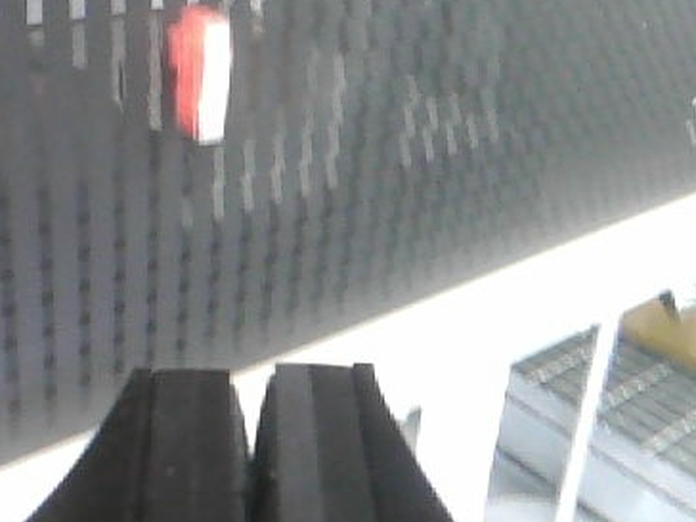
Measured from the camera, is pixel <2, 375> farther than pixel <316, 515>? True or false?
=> true
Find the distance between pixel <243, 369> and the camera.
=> 18.0in
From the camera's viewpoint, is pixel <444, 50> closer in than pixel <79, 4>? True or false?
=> false
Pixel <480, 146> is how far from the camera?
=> 19.8in
